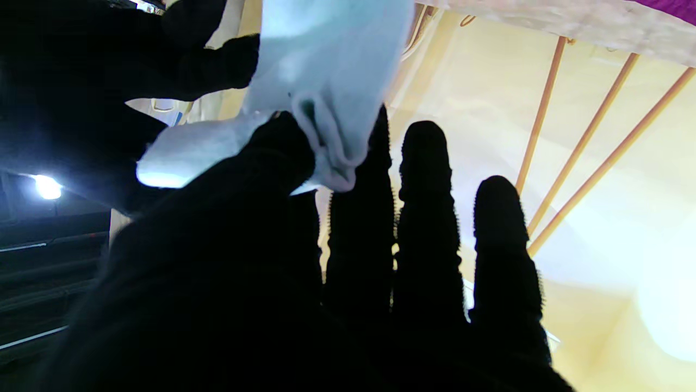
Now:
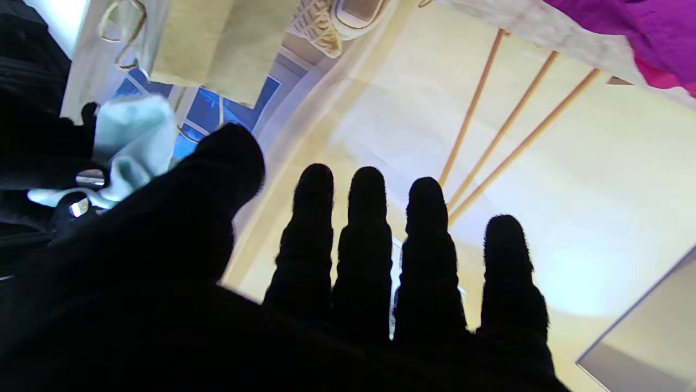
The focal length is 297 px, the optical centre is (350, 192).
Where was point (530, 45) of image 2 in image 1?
[601, 50]
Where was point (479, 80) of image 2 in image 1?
[542, 95]
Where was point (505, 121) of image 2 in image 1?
[581, 137]
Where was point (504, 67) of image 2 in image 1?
[572, 77]
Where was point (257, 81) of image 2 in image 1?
hidden
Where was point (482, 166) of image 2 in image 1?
[558, 190]
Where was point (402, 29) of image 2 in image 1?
[445, 50]
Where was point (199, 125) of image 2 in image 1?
hidden
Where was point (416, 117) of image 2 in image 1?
[472, 142]
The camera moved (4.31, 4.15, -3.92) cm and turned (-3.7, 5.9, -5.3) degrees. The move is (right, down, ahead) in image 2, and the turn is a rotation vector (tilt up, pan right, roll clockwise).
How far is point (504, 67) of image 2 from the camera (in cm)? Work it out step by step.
In image 1: (572, 77)
Lens distortion: small
Corrected for the turn = (572, 77) rotated by (3.7, -5.9, 5.3) degrees = (542, 82)
Parallax in x = 542 - 504 = 38 px
Pixels from centre = 542 - 350 = 192 px
Depth = (focal length * move right - pixels from centre * move ahead) / parallax = (297 * 4.31 - 192 * (-3.92)) / 38 = (1280.07 - (-752.64)) / 38 = 2032.71 / 38 = 53.5 cm
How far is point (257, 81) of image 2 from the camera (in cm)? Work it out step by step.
In image 1: hidden, so can't triangulate
Depth ~ 31.4 cm
